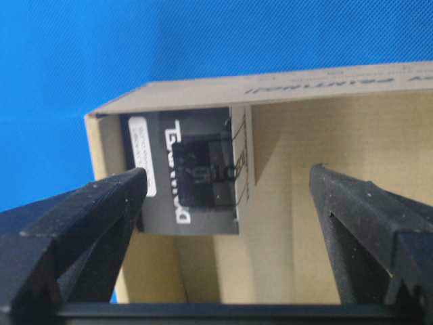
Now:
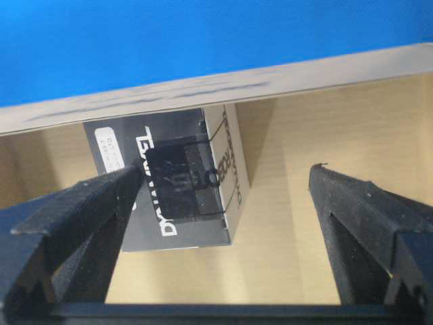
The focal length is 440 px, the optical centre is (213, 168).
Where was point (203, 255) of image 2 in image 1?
hidden
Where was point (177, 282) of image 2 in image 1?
[318, 275]
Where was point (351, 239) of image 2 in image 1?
on the gripper
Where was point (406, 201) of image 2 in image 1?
on the gripper
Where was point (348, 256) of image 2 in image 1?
on the gripper
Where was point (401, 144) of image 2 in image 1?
out of view
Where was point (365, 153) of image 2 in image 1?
out of view
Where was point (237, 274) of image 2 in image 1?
hidden
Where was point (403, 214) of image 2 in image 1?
on the gripper
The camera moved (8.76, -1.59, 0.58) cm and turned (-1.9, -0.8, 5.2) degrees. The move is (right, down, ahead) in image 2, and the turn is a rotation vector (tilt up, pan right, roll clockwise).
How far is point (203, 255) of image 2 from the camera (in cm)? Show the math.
Same point in image 1: hidden, so can't triangulate
Estimated depth ≈ 23.3 cm
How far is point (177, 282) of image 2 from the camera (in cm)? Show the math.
Same point in image 1: (318, 275)
Lens distortion: small
Without the rotation = (318, 275) rotated by (1.9, 0.8, -5.2) degrees = (332, 250)
Parallax in x = 332 - 177 = 155 px
Pixels from centre = 332 - 213 = 119 px
Depth = (focal length · move right - pixels from centre · move ahead) / parallax = (440 · 8.76 - 119 · 0.58) / 155 = (3854.4 - 69.02) / 155 = 3785.38 / 155 = 24.4 cm
